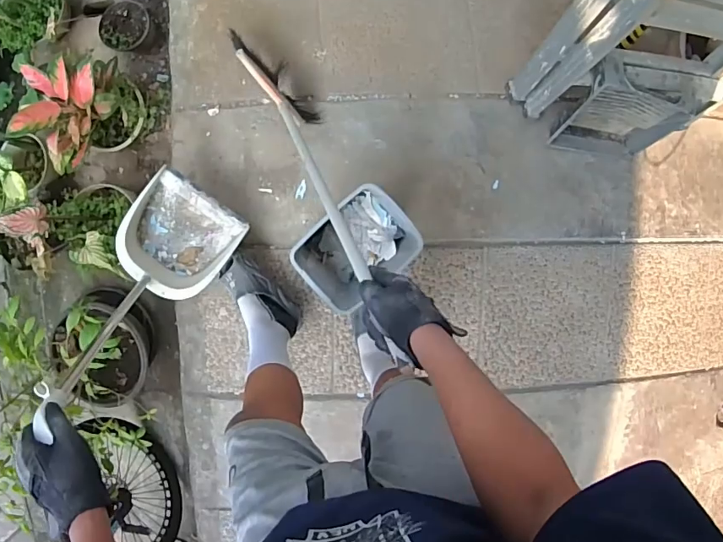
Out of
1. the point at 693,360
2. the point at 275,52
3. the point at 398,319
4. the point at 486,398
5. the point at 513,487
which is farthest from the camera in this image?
the point at 693,360

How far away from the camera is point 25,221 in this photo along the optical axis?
3.182 ft

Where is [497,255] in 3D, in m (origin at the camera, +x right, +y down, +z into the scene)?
(0.362, -0.039, 1.345)

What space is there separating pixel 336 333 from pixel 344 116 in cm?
56.7

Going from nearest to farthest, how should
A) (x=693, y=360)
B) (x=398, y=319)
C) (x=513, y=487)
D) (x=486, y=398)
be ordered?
(x=513, y=487), (x=486, y=398), (x=398, y=319), (x=693, y=360)

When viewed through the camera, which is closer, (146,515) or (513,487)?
(513,487)

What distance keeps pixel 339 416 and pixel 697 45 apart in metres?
1.49

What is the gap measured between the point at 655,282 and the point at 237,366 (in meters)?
1.23

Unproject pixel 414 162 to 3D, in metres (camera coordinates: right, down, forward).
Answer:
(0.140, -0.274, 1.308)

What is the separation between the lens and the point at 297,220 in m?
1.31

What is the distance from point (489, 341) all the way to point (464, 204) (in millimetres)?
374

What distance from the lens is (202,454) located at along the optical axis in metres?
1.41

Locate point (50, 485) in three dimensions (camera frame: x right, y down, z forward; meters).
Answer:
(-0.307, 0.226, 0.430)

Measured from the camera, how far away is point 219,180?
127.9cm

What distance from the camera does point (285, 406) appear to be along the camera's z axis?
912 mm

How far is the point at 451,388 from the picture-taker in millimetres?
522

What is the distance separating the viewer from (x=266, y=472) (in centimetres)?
69.3

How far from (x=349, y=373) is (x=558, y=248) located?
66.2 centimetres

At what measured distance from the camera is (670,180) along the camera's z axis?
1.31m

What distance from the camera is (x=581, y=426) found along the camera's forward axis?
4.757 ft

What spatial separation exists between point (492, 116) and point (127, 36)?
99.6cm

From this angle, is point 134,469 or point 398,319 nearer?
point 398,319
